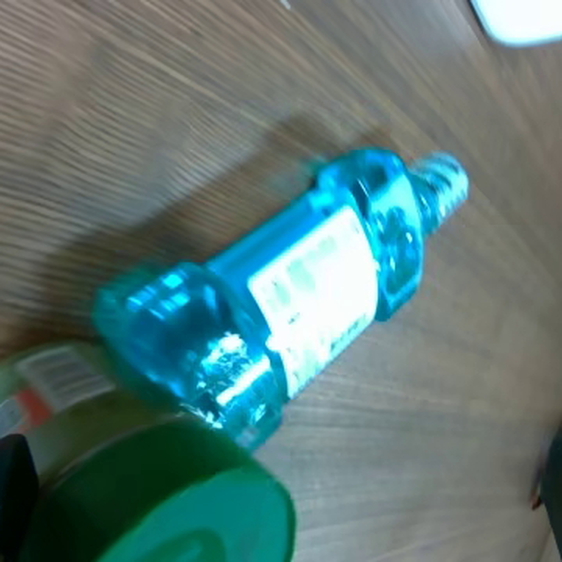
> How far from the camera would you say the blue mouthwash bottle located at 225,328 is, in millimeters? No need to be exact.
165 millimetres.
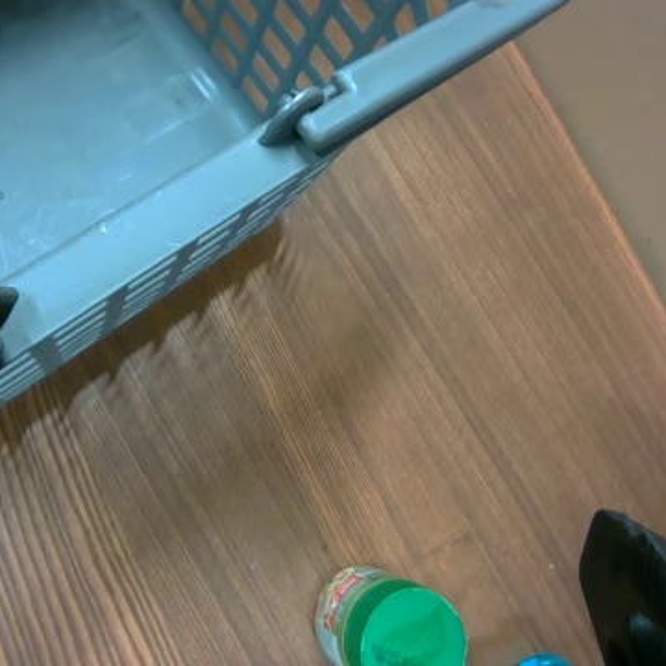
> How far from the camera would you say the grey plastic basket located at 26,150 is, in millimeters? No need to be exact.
391 millimetres.
